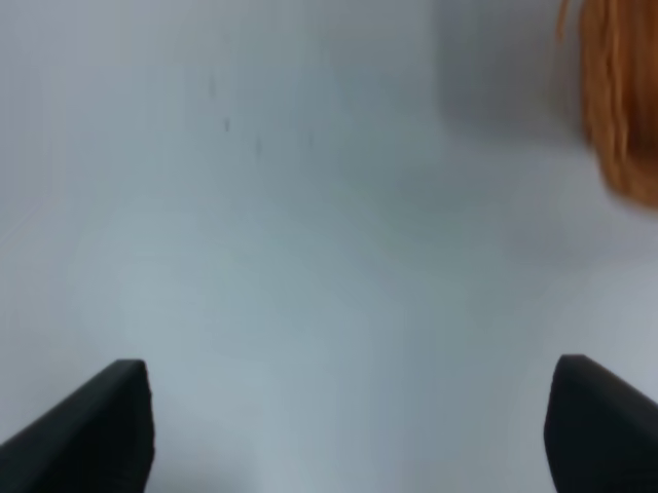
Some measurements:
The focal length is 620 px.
What's the depth to the basket at pixel (617, 103)? [millimeters]

380

For alignment with the basket at pixel (617, 103), how much vertical motion in the tool frame does the gripper need? [millimeters] Use signs: + is up.

9

In this wrist-cam shot, is the basket at pixel (617, 103) right of the fingers?

yes

